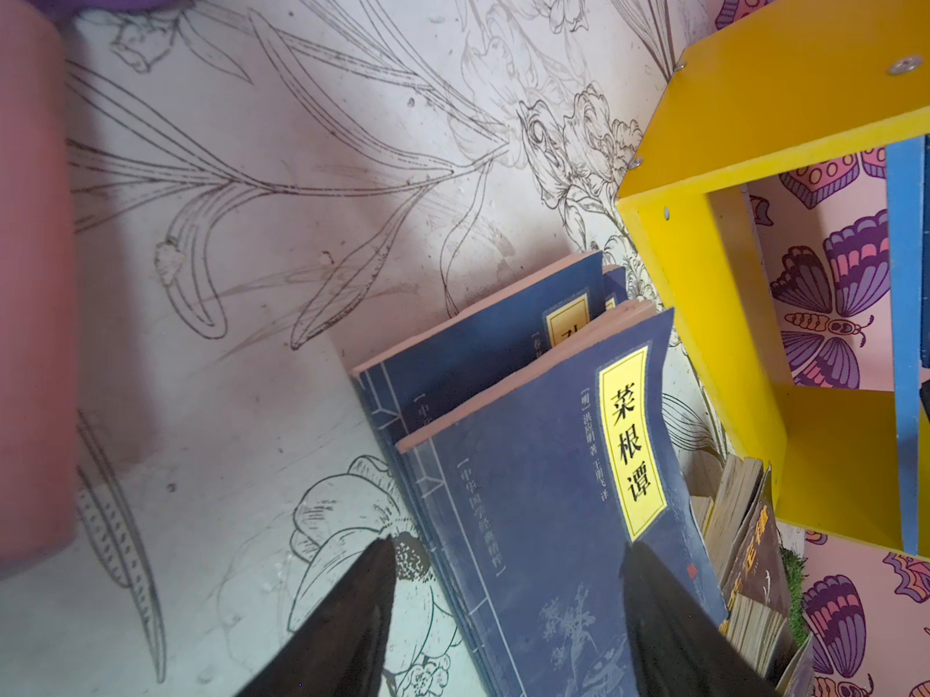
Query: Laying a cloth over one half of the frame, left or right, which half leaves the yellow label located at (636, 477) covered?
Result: right
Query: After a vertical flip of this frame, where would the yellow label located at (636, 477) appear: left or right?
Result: right
